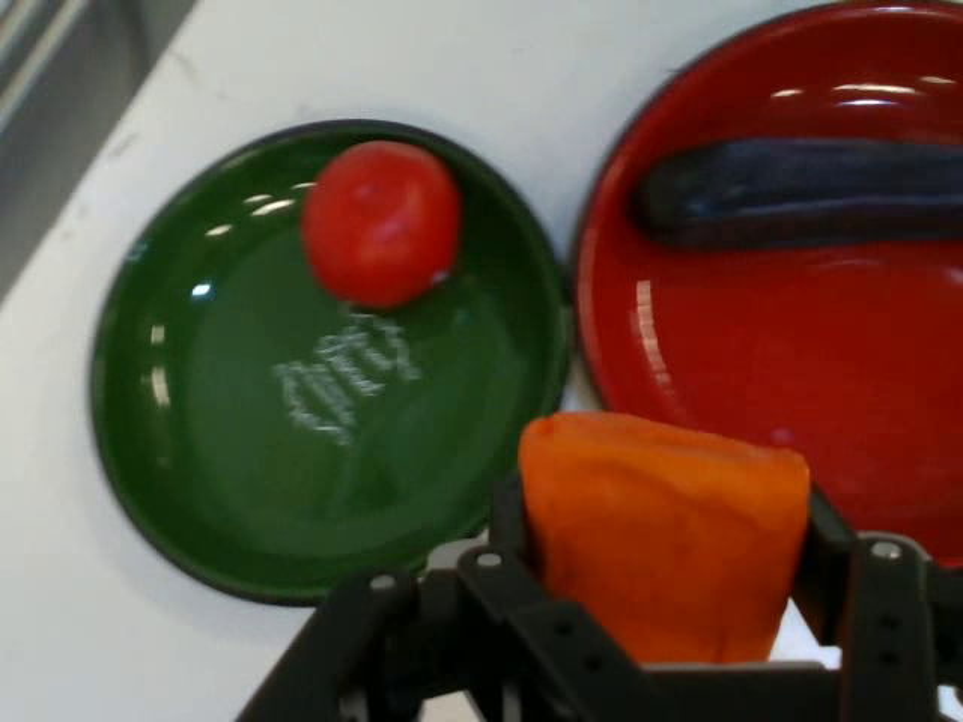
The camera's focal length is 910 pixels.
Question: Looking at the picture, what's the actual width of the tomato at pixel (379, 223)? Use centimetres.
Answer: 7 cm

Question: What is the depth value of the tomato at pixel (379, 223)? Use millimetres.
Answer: 384 mm

